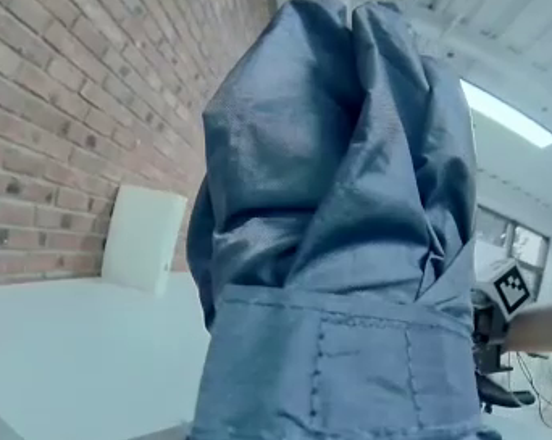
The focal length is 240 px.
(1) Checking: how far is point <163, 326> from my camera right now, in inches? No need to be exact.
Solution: 20 inches.
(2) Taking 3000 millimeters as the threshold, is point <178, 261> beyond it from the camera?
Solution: No.
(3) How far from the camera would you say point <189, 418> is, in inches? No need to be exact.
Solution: 9 inches.
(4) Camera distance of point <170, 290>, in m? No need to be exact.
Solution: 0.84 meters.
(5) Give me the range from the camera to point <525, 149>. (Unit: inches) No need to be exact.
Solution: 74 inches.
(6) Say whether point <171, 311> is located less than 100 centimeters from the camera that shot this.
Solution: Yes.
